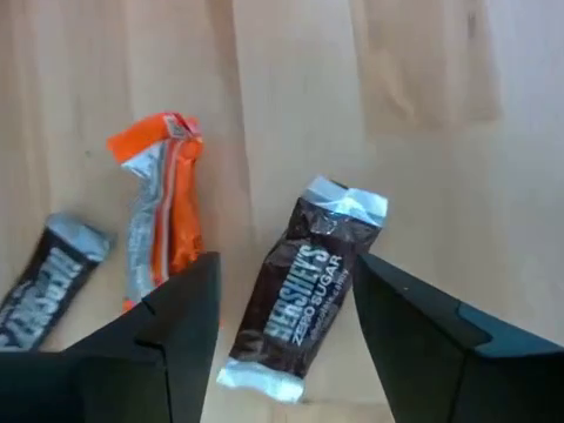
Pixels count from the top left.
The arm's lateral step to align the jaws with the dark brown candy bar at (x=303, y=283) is 0.3 cm to the right.
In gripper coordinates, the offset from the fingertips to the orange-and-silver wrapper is 4.7 cm to the left, 2.8 cm up and 3.8 cm forward.
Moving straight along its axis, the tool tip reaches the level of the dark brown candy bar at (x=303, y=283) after 1.2 cm.
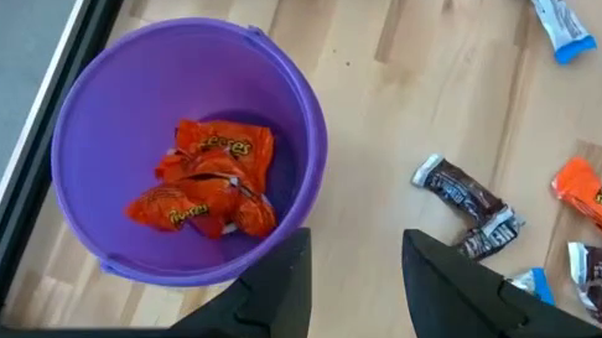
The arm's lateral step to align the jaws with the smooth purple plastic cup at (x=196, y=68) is 9.5 cm to the left.
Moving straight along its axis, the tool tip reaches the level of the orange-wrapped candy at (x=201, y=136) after 20.9 cm.
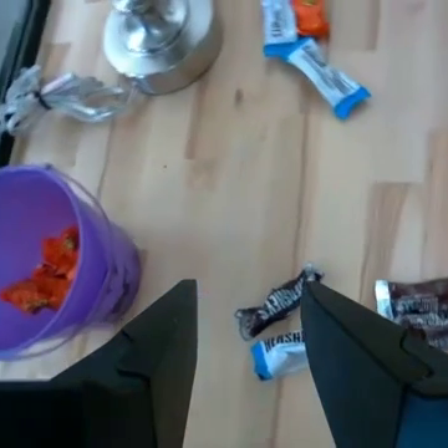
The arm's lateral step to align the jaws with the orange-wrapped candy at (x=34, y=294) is 17.2 cm to the left.
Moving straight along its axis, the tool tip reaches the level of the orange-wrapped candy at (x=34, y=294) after 22.1 cm.
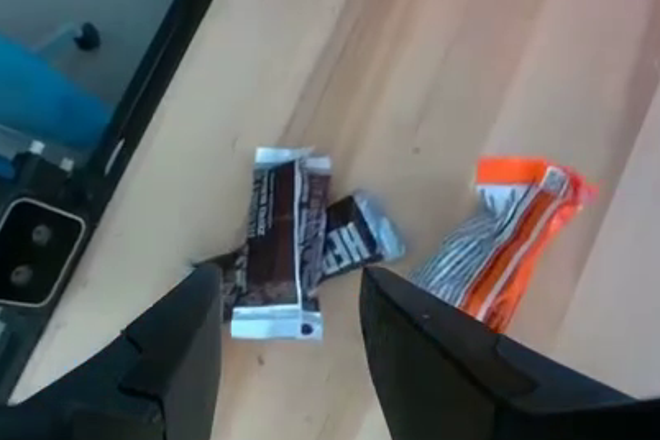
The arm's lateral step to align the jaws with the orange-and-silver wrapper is 8.2 cm to the right.
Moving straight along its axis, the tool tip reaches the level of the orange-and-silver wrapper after 7.3 cm.
